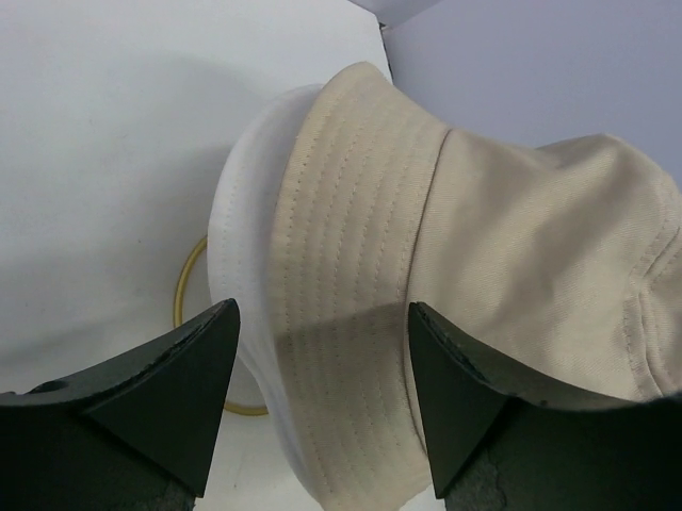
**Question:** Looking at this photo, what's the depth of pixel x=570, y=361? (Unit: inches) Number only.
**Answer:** 5.5

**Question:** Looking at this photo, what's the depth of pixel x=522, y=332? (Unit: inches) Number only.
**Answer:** 5.5

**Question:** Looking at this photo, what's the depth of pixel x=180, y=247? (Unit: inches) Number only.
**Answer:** 10.6

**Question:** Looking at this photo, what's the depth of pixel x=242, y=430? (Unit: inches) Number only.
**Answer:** 11.1

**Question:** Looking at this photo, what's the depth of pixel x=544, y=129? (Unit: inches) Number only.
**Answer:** 20.8

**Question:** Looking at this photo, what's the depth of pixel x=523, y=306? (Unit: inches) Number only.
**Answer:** 5.7

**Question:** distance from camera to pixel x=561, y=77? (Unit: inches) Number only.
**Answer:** 19.9

